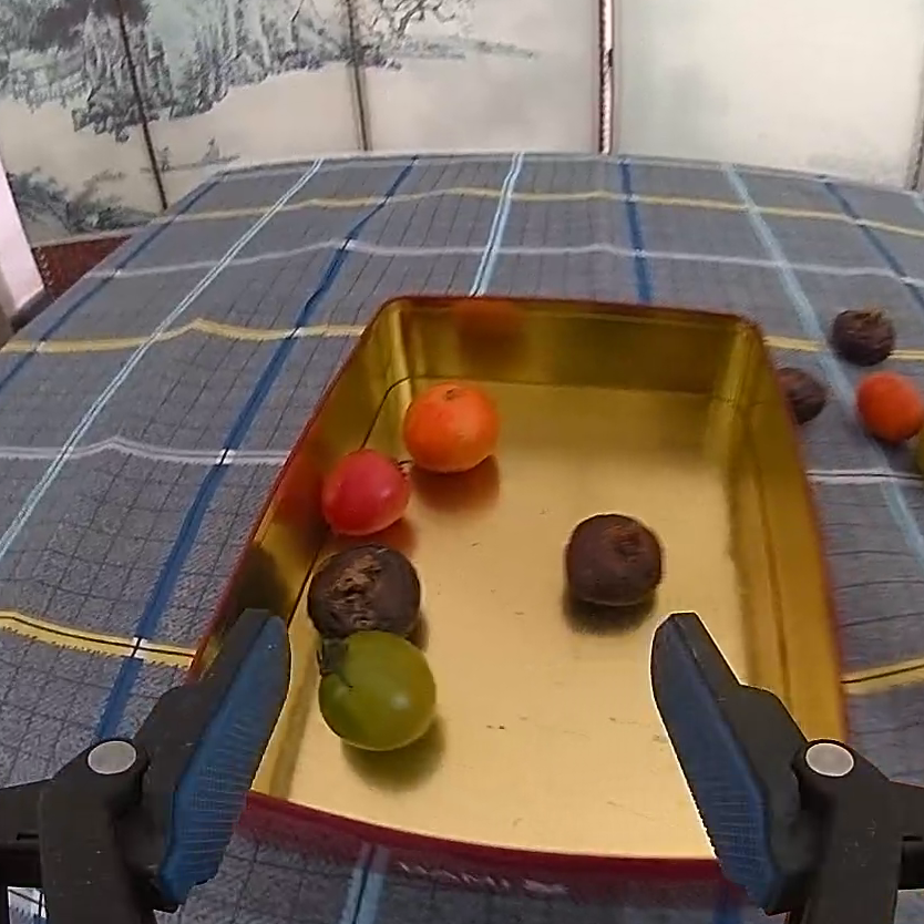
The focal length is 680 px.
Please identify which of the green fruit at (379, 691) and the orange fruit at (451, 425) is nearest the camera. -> The green fruit
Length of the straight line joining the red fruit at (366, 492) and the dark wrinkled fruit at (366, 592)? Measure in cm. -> Around 4.8cm
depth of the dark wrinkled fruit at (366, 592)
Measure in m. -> Around 0.217m
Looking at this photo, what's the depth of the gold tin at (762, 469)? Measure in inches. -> Around 10.3in
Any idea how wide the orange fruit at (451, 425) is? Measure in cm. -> Around 4.0cm
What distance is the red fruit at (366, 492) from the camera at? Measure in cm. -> Around 25.4cm
